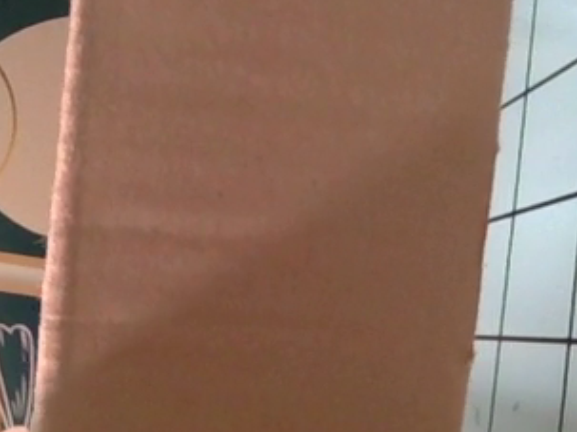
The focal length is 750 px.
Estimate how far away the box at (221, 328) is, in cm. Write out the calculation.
Physical size ≈ 4.3 cm
Edges: (42, 310), (471, 353)
Apparent size = √((471 - 42)² + (353 - 310)²) = 431 px
Depth = focal length · physical size / apparent size = 750 · 4.3 / 431 = 7.5 cm
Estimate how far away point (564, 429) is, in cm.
48.3
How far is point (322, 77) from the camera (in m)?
0.073
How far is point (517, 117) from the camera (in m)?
0.618
